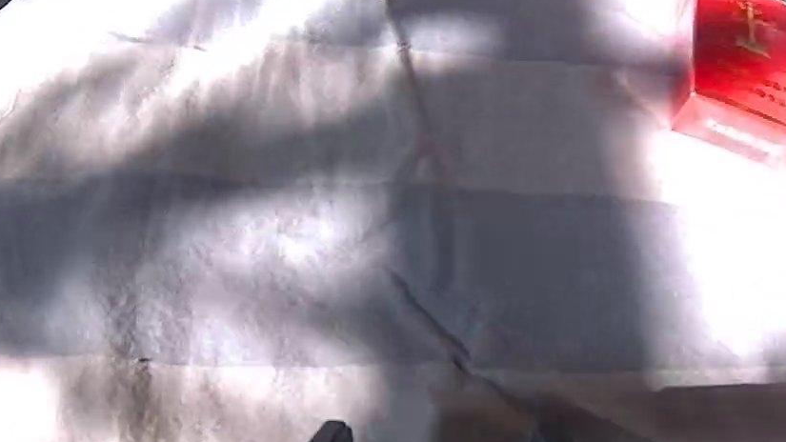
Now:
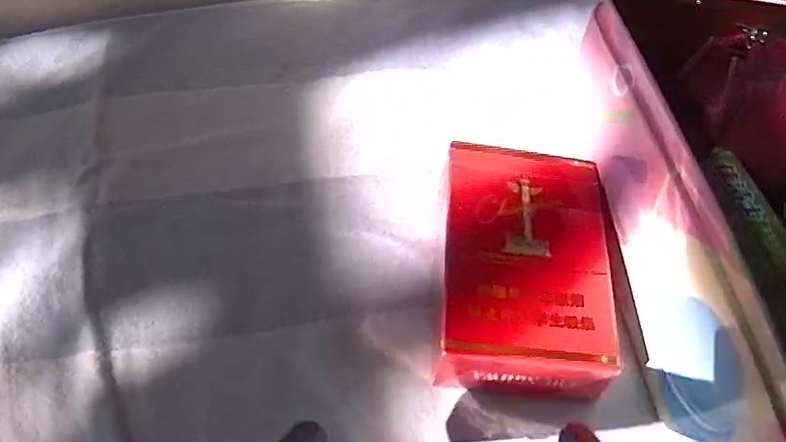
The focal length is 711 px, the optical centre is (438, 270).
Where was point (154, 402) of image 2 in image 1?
[449, 93]
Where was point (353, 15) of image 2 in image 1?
out of view
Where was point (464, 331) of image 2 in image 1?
[706, 87]
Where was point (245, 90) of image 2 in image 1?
out of view
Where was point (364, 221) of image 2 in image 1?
[619, 7]
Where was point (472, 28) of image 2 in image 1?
out of view
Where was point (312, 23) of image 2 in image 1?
out of view
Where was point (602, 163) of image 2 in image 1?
out of view
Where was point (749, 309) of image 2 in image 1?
out of view
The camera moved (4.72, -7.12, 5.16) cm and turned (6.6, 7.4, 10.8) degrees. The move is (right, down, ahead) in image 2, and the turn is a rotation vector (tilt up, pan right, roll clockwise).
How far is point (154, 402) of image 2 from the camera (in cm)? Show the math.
In image 1: (449, 93)
Lens distortion: too large to triangulate
Depth ≈ 20.0 cm
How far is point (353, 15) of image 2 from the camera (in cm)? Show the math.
In image 1: out of view, so can't triangulate
Depth ≈ 32.6 cm
